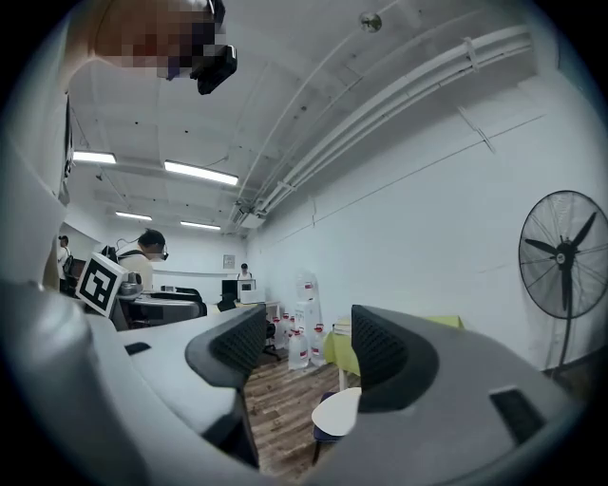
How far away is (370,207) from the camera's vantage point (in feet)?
5.914

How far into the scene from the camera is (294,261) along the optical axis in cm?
321.3

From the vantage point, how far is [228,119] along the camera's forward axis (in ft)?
6.617

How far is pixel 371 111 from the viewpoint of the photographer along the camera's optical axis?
1.273 m

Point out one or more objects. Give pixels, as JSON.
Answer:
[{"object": "cushion", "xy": [338, 412]}]

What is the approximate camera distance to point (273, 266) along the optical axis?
4118mm

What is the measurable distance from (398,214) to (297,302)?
206.2 cm

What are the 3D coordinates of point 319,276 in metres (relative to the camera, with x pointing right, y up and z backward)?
(0.266, -0.668, -2.460)

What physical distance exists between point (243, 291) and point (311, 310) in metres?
1.739

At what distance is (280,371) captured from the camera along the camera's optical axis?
5.248 ft

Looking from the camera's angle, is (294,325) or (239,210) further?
(239,210)

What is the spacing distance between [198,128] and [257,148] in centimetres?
132.5

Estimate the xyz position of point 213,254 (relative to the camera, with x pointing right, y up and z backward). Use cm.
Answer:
(-425.3, -76.0, -604.2)

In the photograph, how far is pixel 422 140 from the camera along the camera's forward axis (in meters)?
1.234

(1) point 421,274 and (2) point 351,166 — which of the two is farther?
(2) point 351,166

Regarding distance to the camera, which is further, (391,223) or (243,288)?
(243,288)

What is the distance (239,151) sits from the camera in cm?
279.2

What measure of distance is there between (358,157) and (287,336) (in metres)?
3.499
